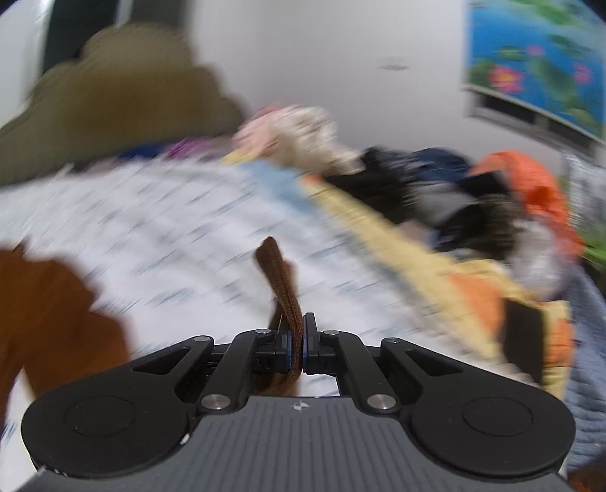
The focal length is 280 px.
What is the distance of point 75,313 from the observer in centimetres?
19.3

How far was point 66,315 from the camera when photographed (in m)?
0.185

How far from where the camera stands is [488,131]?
1.431m

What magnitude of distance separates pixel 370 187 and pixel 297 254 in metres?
0.345

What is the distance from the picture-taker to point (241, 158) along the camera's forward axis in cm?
75.0

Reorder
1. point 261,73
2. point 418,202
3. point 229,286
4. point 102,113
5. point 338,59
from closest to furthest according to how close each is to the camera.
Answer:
point 229,286, point 418,202, point 102,113, point 338,59, point 261,73

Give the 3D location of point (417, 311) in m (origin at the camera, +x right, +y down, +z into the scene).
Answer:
(0.106, 0.052, 0.236)

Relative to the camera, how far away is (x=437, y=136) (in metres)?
1.613

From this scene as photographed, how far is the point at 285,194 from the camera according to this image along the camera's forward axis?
18.56 inches

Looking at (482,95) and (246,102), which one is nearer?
(482,95)

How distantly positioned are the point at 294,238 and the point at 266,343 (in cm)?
23.2

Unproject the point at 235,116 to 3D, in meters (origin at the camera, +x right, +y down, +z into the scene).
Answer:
(-0.498, -1.069, 1.968)

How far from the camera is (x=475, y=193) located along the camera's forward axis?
569mm

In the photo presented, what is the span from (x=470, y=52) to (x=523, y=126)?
0.604 m

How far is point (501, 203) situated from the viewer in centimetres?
43.5

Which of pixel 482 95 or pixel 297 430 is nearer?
pixel 297 430

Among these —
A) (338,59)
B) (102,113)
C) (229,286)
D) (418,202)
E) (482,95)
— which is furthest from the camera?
(338,59)

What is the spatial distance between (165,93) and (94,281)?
1.595 meters

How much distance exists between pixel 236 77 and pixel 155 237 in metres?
2.064

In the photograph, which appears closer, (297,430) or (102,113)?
(297,430)

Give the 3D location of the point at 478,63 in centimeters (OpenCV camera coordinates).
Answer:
(118.2, -126.0, 126.3)

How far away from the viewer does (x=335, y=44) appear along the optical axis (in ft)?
5.431

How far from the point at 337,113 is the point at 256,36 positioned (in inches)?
39.73
